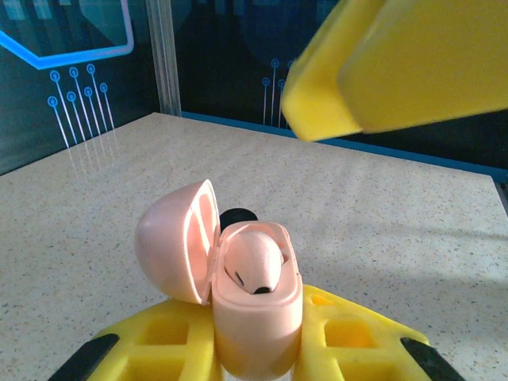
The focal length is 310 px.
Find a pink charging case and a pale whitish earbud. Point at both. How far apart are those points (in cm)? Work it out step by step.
Pink charging case: pixel (258, 317), depth ≈ 6.0 cm
Pale whitish earbud: pixel (255, 262), depth ≈ 6.6 cm
Offset across the image ≈ 0.9 cm
Depth offset = 6.6 - 6.0 = 0.6 cm
Straight-line distance = √(offset across the image² + depth offset²) = √(0.9² + 0.6²) = 1.1 cm
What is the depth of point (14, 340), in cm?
25.1
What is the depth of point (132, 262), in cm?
32.7
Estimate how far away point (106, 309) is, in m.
0.277
